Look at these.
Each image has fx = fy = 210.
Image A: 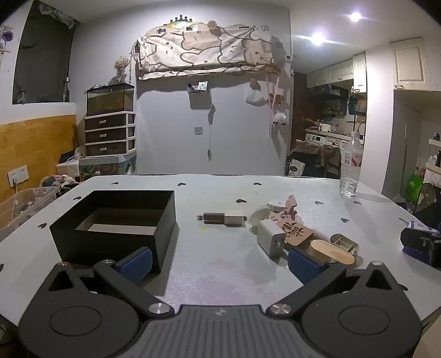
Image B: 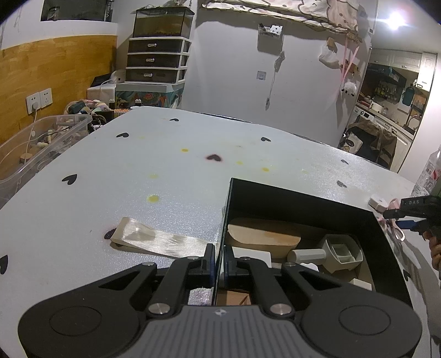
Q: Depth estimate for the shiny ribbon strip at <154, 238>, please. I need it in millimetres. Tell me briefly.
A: Somewhere near 222 millimeters.
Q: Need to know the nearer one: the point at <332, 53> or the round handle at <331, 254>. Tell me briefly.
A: The closer one is the round handle at <331, 254>.
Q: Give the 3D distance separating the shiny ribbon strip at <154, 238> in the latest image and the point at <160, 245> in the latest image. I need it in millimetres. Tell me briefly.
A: About 12 millimeters, straight-line.
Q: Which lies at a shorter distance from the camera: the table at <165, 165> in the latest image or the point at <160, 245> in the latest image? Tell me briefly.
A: The point at <160, 245> in the latest image, it seems.
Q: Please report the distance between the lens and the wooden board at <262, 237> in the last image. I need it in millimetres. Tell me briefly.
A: It's roughly 219 millimeters from the lens.
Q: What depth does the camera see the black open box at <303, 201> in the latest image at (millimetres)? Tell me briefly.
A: Estimated at 226 millimeters.
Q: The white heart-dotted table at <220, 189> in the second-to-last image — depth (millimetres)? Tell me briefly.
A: The white heart-dotted table at <220, 189> in the second-to-last image sits about 642 millimeters away.
